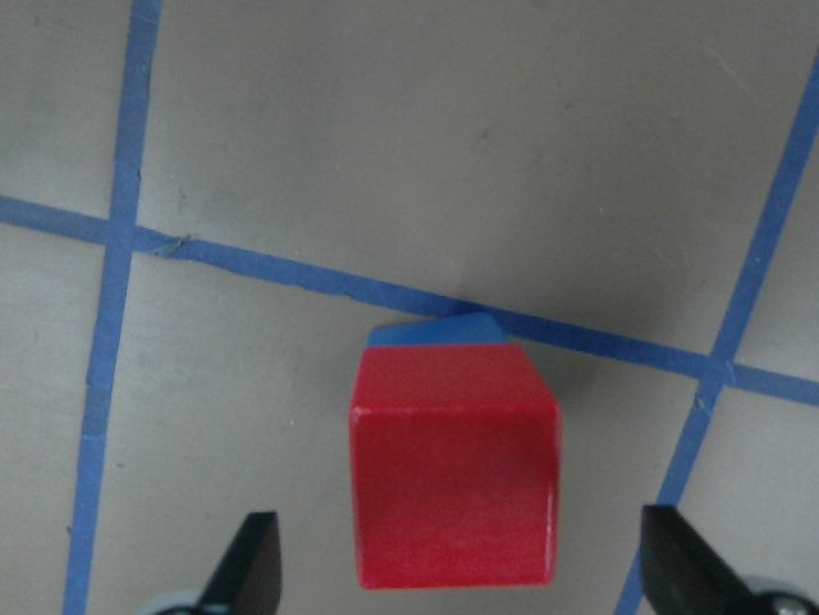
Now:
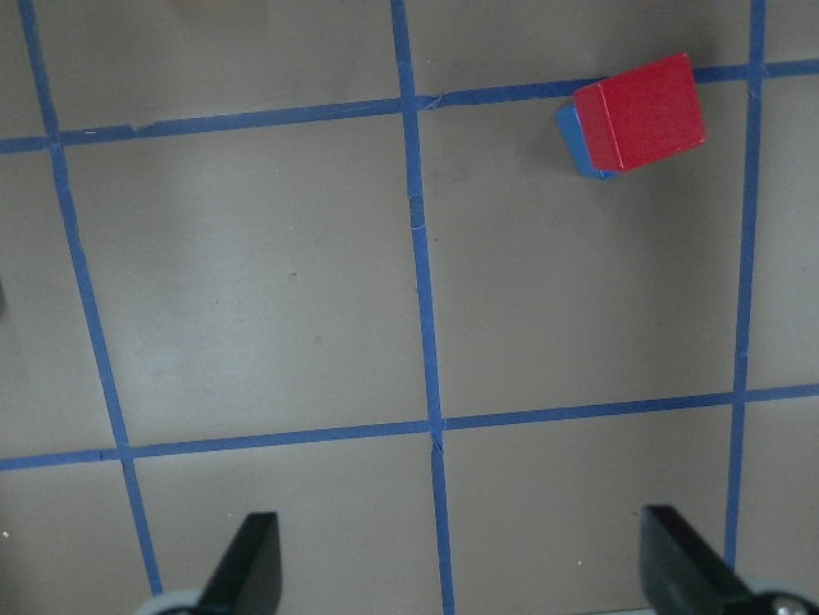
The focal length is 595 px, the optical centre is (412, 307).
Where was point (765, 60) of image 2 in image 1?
[737, 359]
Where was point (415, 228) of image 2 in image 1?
[87, 436]
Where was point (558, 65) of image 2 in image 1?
[397, 258]
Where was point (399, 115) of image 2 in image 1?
[100, 249]
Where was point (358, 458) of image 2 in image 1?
out of view
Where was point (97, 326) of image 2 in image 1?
out of view
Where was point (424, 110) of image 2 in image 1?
[145, 254]
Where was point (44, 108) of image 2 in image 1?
out of view
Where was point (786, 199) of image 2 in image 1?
hidden
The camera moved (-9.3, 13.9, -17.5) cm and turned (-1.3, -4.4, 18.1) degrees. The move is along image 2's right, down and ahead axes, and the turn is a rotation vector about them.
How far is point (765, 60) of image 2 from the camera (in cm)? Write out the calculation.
Match in image 1: (737, 359)
Lens distortion: small
Without the rotation = (737, 359) rotated by (1.3, 4.4, -18.1) degrees = (796, 232)
Parallax in y = 232 − 60 = 172 px
Pixels from centre = 232 − 307 = -75 px
Depth = (focal length × move down − pixels from centre × move ahead) ÷ parallax = (595 × 13.9 − (-75) × (-17.5)) ÷ 172 = (8270.5 − 1312.5) ÷ 172 = 6958 ÷ 172 = 40.5 cm
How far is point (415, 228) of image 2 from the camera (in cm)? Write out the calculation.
Match in image 1: (87, 436)
Lens distortion: small
Without the rotation = (87, 436) rotated by (1.3, 4.4, -18.1) degrees = (196, 502)
Parallax in y = 502 − 228 = 274 px
Pixels from centre = 502 − 307 = 195 px
Depth = (focal length × move down − pixels from centre × move ahead) ÷ parallax = (595 × 13.9 − 195 × (-17.5)) ÷ 274 = (8270.5 − (-3412.5)) ÷ 274 = 11683 ÷ 274 = 42.6 cm
